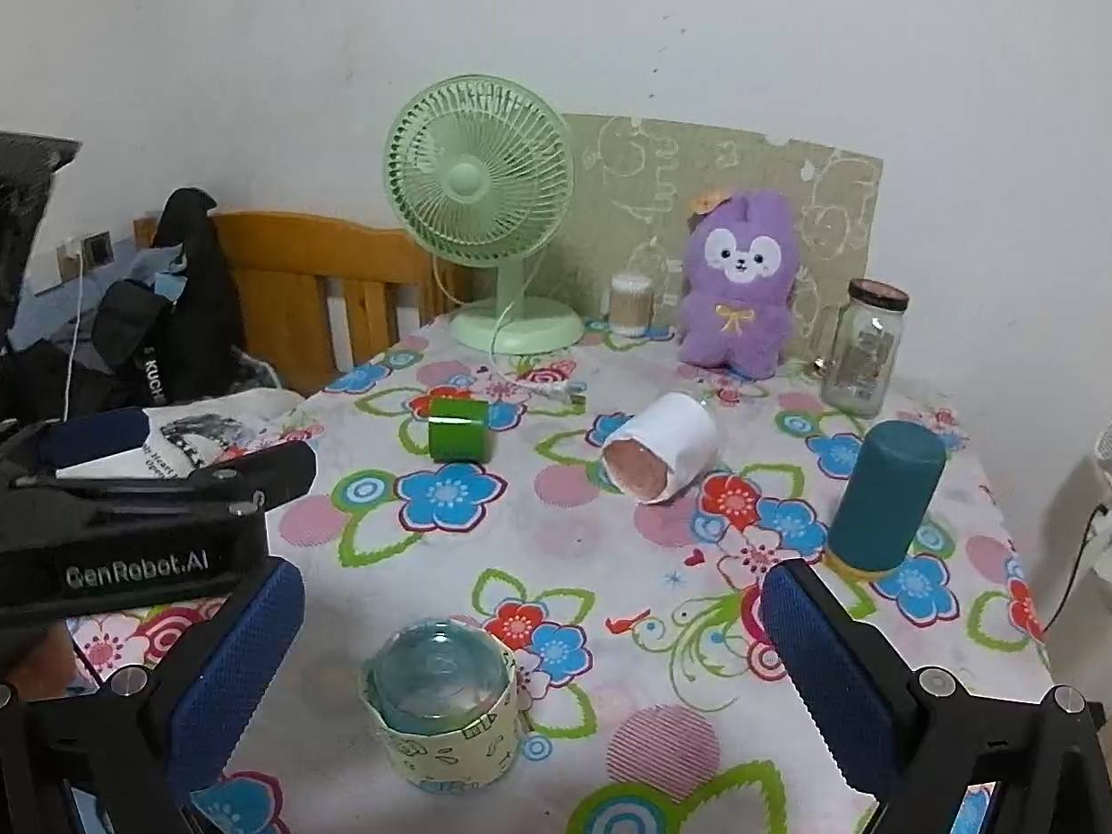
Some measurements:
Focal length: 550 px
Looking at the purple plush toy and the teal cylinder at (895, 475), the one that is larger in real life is the purple plush toy.
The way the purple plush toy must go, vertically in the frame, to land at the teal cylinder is down.
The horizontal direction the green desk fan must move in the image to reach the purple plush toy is right.
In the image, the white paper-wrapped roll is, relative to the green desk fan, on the right.
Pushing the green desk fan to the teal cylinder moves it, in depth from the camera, closer
